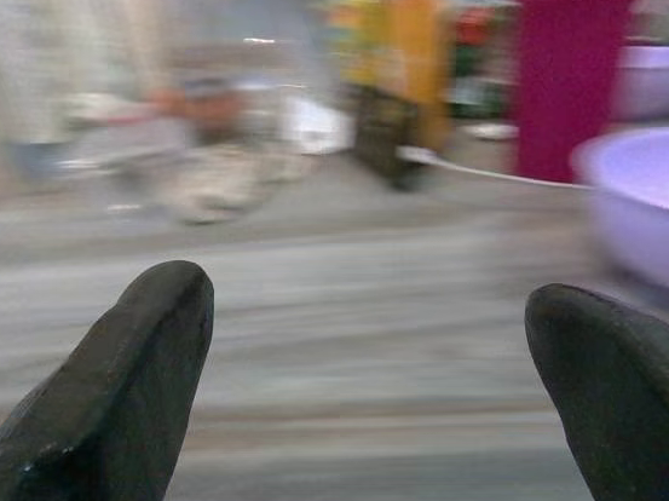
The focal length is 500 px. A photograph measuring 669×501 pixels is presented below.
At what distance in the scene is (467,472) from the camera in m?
0.195

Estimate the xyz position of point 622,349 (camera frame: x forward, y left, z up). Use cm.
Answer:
(7.2, -4.3, -1.5)

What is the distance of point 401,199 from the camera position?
0.421 meters

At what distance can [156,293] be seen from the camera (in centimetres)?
8.2

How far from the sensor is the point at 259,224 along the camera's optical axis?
0.416 m

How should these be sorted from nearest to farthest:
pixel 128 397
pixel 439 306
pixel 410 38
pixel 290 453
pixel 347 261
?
pixel 128 397, pixel 290 453, pixel 439 306, pixel 347 261, pixel 410 38

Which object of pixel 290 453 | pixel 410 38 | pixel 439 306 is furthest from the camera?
pixel 410 38

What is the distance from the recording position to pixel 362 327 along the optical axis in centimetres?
27.8

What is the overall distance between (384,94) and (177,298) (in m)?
0.405

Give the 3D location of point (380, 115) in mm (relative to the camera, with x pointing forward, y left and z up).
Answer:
(458, -43, 124)

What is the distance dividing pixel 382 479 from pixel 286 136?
451mm

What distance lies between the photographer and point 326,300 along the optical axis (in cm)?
30.5

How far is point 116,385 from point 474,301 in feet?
0.810

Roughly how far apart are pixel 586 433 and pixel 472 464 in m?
0.130

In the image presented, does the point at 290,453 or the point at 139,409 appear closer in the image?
the point at 139,409

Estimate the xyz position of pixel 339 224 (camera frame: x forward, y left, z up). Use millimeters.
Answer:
(396, -4, 20)

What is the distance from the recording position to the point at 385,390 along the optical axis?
235 millimetres

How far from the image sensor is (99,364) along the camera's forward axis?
64mm

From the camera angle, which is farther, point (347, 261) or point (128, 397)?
point (347, 261)

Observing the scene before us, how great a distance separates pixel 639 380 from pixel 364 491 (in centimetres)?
15.5

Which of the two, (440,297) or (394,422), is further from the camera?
(440,297)

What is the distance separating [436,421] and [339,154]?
365mm

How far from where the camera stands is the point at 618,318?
0.077 metres
